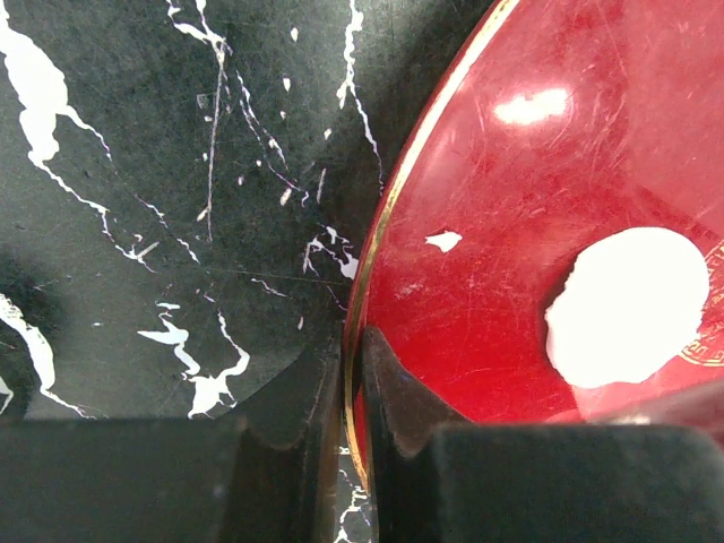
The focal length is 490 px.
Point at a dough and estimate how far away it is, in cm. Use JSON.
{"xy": [625, 316], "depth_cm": 15.8}
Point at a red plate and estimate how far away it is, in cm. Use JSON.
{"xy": [628, 113], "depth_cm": 12.4}
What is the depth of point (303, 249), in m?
0.13
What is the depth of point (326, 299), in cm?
14.5
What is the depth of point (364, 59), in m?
0.11
